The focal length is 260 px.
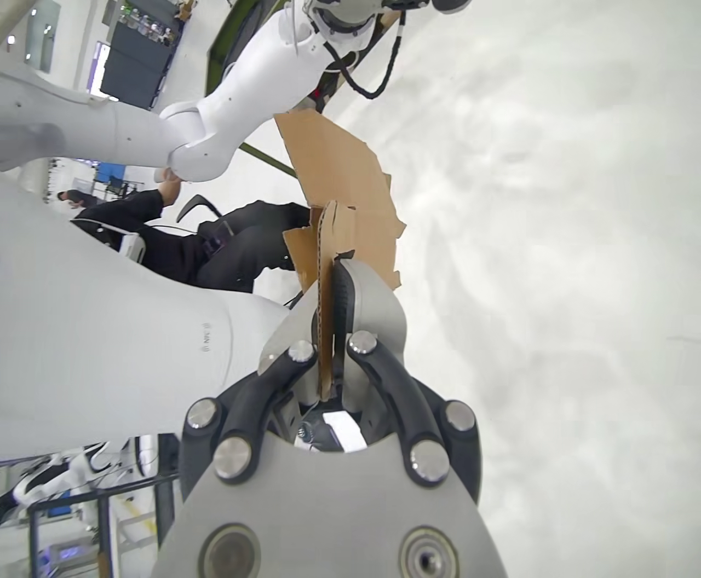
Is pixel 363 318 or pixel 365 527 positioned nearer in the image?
pixel 365 527

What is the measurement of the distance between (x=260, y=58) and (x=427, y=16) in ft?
1.102

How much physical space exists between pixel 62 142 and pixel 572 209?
2.039ft

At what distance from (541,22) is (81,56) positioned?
6162 mm

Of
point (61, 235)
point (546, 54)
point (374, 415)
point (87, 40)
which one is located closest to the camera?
point (374, 415)

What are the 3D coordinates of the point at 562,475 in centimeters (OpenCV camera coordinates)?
(23.7, 20.0, 25.1)

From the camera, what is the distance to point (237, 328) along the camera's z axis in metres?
0.390

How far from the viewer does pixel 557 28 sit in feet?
0.933

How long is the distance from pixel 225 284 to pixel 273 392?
0.972m

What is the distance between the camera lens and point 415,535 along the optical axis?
48 millimetres

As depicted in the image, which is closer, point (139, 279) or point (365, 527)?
point (365, 527)

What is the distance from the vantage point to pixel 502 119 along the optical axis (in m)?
0.330

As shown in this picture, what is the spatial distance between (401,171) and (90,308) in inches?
17.75

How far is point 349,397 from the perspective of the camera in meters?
0.089

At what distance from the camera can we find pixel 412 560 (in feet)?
0.147

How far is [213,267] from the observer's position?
951 millimetres

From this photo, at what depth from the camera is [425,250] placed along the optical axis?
15.57 inches

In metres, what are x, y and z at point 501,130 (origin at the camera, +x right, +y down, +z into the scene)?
(0.220, -0.202, 0.330)

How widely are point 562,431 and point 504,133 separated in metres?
0.359

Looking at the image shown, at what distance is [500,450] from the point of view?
0.296m

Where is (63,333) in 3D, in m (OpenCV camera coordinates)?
(-0.236, 0.043, 0.221)

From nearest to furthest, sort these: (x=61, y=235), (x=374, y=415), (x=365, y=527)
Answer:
1. (x=365, y=527)
2. (x=374, y=415)
3. (x=61, y=235)

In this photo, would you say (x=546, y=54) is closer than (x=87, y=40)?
Yes
